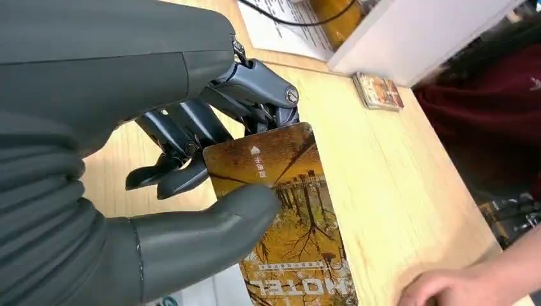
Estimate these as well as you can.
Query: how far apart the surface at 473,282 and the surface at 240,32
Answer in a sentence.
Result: It comes to 35.2 cm.
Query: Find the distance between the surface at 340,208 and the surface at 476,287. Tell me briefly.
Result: ~14.7 cm
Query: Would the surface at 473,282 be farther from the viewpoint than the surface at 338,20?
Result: No.
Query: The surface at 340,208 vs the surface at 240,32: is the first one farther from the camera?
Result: No.
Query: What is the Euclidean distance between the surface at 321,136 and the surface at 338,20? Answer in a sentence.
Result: They're about 22.8 cm apart.
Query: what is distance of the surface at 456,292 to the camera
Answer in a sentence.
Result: It's about 24.7 cm away.
